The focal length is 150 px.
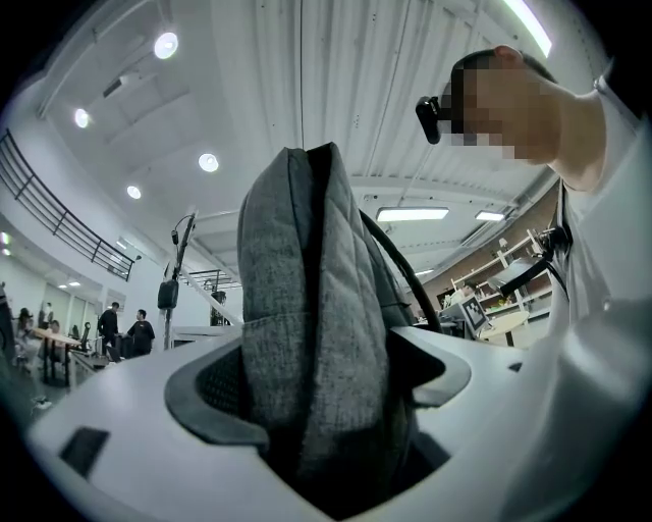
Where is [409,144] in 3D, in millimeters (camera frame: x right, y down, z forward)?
(782, -1094, 1146)

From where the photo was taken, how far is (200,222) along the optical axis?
4.935 feet

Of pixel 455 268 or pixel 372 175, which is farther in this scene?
pixel 455 268

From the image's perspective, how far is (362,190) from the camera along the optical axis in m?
1.41

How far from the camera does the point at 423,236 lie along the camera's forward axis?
2359mm

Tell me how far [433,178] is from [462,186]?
2.157 feet

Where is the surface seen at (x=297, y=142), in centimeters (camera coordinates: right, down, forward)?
(-22.4, -94.1, 104.3)

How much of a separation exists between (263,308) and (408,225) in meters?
2.38

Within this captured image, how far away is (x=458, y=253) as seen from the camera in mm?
3018

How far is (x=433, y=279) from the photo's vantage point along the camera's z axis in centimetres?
350.4

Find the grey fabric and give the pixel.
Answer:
(317, 348)

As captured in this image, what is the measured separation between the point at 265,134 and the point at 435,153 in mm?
1650

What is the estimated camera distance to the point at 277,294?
7.8 centimetres

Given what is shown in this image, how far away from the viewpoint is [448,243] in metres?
2.70

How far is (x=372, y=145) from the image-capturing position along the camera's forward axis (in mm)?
1145

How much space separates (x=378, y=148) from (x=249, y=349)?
1.62 metres

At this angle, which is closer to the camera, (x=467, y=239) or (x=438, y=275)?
(x=467, y=239)

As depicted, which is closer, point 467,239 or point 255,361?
point 255,361
